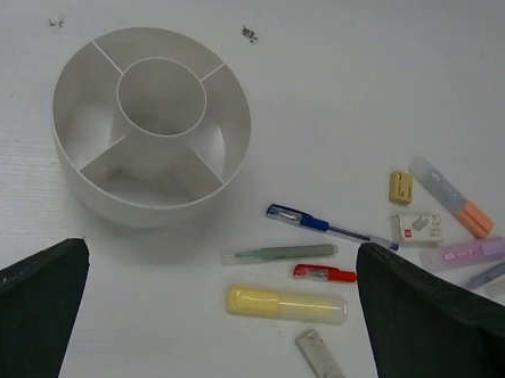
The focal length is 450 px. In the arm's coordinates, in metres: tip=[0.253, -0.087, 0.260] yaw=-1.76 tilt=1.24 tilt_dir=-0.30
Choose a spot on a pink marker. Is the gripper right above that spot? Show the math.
Pink marker: pixel (464, 254)
Going straight down, the gripper lands at: (134, 311)
Offset right in the picture ≈ 0.341 m
Offset up in the picture ≈ 0.069 m
Picture right, in the arm's axes = (cos(yaw), sin(yaw)) = (cos(-1.76), sin(-1.76)) = (-0.188, -0.982)
Picture up, in the arm's axes = (-sin(yaw), cos(yaw)) = (0.982, -0.188)
Move = offset right × picture right + offset up × picture up = 0.341 × (-0.188, -0.982) + 0.069 × (0.982, -0.188) = (0.004, -0.348) m
New position = tip + move = (0.253, -0.087) + (0.004, -0.348) = (0.257, -0.435) m
Length of the move = √(0.004² + (-0.348)²) = 0.348 m
Lined up (within 0.02 m)? 0.348 ≥ 0.02, so no
